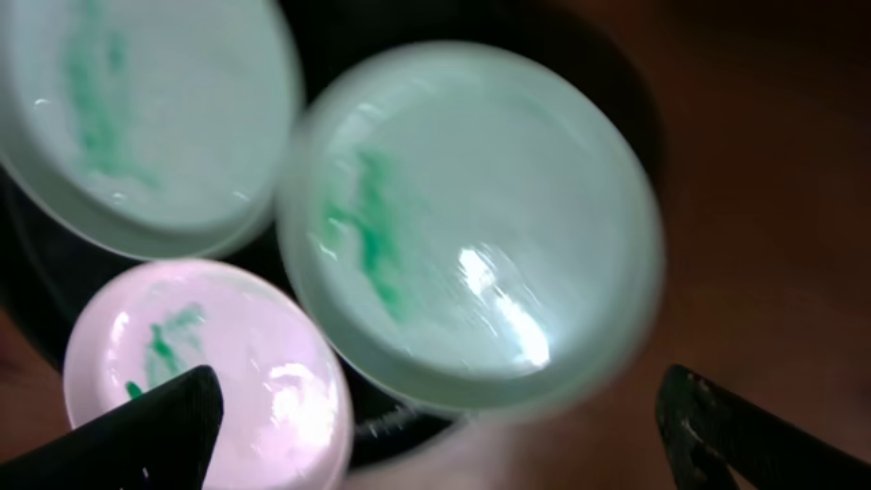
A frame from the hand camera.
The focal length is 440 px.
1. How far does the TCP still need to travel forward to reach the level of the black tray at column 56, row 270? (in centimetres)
Something like 18.2 cm.
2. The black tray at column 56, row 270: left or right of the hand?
The answer is left.
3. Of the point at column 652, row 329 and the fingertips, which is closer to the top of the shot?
The point at column 652, row 329 is closer to the top edge than the fingertips.
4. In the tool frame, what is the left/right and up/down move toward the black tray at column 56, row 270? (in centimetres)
The gripper should go 24.9 cm left and 6.5 cm down.
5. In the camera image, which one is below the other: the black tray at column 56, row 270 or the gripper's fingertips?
The gripper's fingertips appear below the black tray at column 56, row 270 in the camera image.
